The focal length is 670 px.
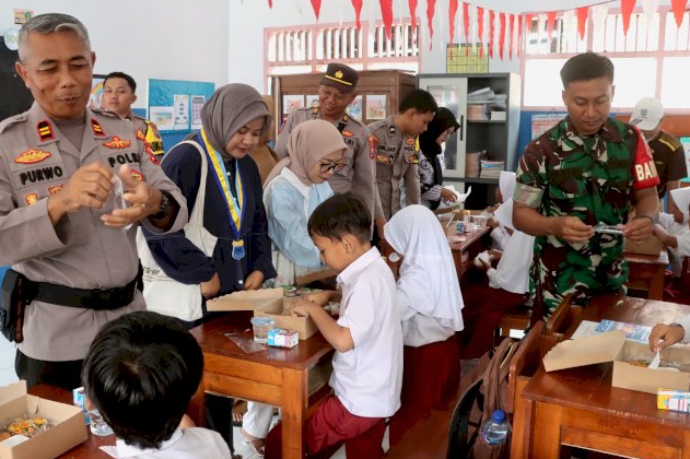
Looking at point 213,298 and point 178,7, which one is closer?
point 213,298

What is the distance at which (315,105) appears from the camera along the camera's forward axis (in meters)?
4.44

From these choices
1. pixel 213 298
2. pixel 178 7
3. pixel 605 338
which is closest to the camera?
pixel 605 338

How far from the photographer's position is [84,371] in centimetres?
126

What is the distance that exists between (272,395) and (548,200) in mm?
1339

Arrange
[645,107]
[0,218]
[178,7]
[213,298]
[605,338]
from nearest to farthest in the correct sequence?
[0,218] < [605,338] < [213,298] < [645,107] < [178,7]

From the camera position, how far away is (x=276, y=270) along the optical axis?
9.78 ft

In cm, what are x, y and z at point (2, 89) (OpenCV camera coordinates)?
(-251, -103, 485)

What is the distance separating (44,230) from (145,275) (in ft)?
3.70

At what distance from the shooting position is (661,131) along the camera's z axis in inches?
189

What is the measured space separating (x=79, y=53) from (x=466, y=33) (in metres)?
6.12

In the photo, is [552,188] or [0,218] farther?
[552,188]

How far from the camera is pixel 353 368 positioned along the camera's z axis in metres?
2.35

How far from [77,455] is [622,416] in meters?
1.34

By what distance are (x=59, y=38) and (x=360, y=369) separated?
1415mm

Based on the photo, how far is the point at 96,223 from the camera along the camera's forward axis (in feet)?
5.50

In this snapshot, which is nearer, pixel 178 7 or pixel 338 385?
pixel 338 385

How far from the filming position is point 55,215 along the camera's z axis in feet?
4.84

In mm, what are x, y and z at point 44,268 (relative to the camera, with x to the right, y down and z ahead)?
(-751, 97, 1653)

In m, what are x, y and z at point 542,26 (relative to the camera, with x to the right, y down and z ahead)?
(2.23, -2.29, 7.62)

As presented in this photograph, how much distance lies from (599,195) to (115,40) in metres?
4.66

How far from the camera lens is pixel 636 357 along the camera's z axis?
210cm

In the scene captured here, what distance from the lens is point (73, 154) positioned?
1705 millimetres
